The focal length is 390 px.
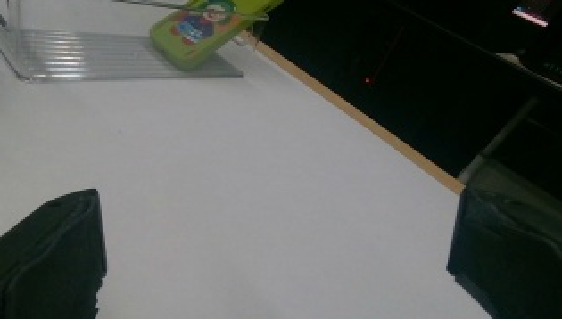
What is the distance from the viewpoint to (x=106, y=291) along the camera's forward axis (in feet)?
0.582

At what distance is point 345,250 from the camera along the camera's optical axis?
0.282 meters

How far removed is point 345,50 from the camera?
65.23 inches

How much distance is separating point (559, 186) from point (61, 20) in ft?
6.044

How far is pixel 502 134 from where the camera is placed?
155.9cm

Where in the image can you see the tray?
(90,50)

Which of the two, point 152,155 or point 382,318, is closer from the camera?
point 382,318

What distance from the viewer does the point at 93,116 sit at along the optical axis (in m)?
0.285

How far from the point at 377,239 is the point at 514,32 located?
58.39 inches

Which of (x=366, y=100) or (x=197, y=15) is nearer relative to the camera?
(x=197, y=15)

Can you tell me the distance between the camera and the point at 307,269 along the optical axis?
25.0 cm

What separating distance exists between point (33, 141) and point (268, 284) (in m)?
0.176

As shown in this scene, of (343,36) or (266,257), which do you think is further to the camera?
(343,36)

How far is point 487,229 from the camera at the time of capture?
8.3 centimetres

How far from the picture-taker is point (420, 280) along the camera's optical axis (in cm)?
29.2

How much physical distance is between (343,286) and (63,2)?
28.2 centimetres

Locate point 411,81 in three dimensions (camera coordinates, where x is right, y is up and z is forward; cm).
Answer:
(59.7, 36.1, 188.0)

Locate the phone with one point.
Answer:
(218, 15)

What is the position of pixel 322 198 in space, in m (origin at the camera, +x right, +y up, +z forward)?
(0.033, -0.033, 0.325)
